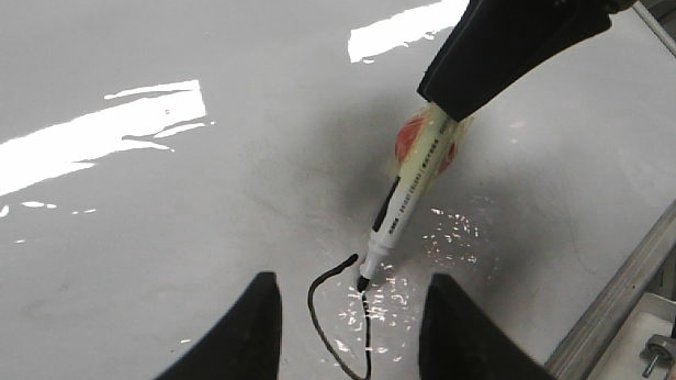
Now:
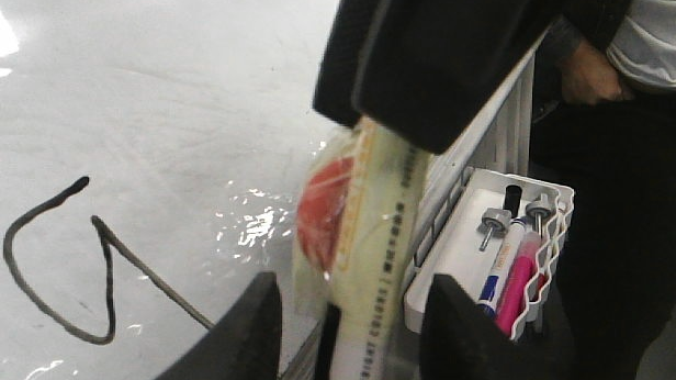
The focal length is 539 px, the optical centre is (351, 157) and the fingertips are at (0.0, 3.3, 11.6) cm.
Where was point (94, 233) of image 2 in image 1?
[360, 297]
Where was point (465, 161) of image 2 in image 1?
[644, 286]
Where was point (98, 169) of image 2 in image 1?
[363, 250]
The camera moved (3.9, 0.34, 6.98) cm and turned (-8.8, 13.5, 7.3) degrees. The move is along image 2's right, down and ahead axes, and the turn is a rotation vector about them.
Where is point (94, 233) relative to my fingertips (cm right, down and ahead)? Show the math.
Match in image 1: (360, 297)
Lens distortion: small
Without the rotation = (360, 297) rotated by (8.8, -13.5, -7.3) degrees = (245, 219)
Parallax in x = 245 - 94 = 151 px
Pixels from centre = 245 - 351 = -106 px
Depth = (focal length · move right - pixels from centre · move ahead) / parallax = (539 · 3.9 - (-106) · 6.98) / 151 = (2102.1 - (-739.88)) / 151 = 2841.98 / 151 = 18.8 cm
Right of the camera = (x - centre x) · depth / focal length = (94 - 351) · 18.8 / 539 = -9.0 cm
Down from the camera = (y - centre y) · depth / focal length = (233 - 157) · 18.8 / 539 = 2.7 cm
From the fingertips = (right, down, depth) - fingertips = (-9.0, 2.7, 18.8) - (0.0, 3.3, 11.6) = (-9.0, -0.6, 7.2) cm
If I closed now, would that point be between the fingertips? no
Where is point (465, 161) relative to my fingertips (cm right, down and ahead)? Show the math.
Match in image 1: (644, 286)
Lens distortion: small, but the shift is too small to rely on once the turn is undone
Depth by eye ≈ 34.0 cm
Right of the camera = (x - centre x) · depth / focal length = (465 - 351) · 34.0 / 539 = 7.2 cm
Down from the camera = (y - centre y) · depth / focal length = (161 - 157) · 34.0 / 539 = 0.3 cm
From the fingertips = (right, down, depth) - fingertips = (7.2, 0.3, 34.0) - (0.0, 3.3, 11.6) = (7.2, -3.0, 22.4) cm
If I closed now, would that point be between the fingertips? no
